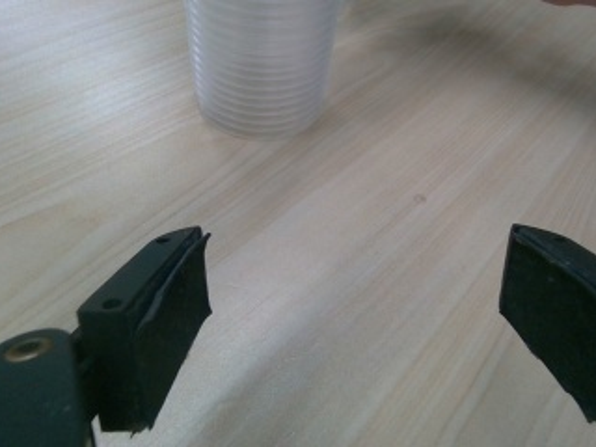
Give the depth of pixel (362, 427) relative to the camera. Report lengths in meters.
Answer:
0.137
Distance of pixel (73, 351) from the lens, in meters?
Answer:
0.065
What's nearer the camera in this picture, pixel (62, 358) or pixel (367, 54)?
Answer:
pixel (62, 358)
